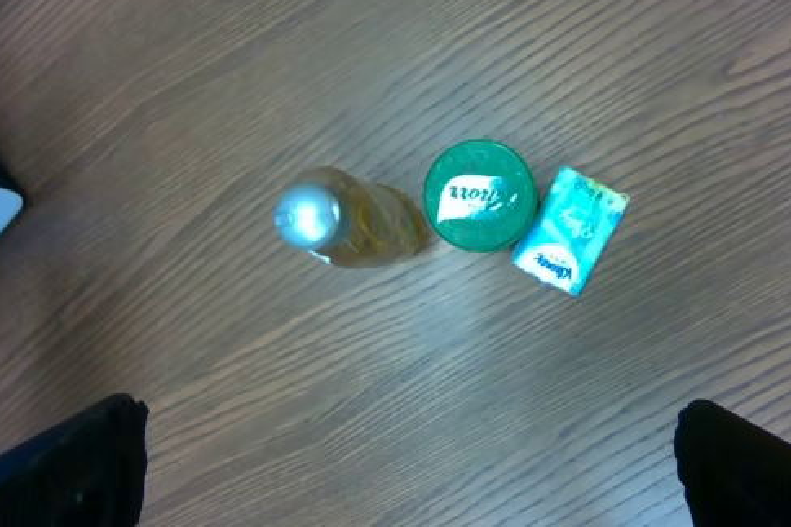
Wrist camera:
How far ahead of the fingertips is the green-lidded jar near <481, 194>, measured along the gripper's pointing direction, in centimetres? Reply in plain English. Only counting the approach direction, the green-lidded jar near <481, 194> is forward of the fingertip plane by 20.9 centimetres.
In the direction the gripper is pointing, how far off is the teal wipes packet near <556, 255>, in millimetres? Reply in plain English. Projected onto the approach axis, the distance from the fingertips to the teal wipes packet near <556, 255> comes to 242 millimetres.
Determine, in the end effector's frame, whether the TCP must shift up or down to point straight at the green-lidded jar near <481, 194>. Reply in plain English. In the gripper frame, the vertical direction toward the green-lidded jar near <481, 194> is down.
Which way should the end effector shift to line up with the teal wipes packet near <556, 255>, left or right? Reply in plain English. To reach the teal wipes packet near <556, 255>, the hand has to go right.
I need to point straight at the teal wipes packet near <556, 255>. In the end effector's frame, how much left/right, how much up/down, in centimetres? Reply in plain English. The alignment correction needed for the teal wipes packet near <556, 255> in the gripper's own frame is 8.6 centimetres right and 8.9 centimetres down.
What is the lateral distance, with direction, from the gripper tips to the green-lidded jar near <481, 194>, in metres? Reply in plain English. Centering the tool tip on the green-lidded jar near <481, 194> calls for a sideways translation of 0.031 metres right.
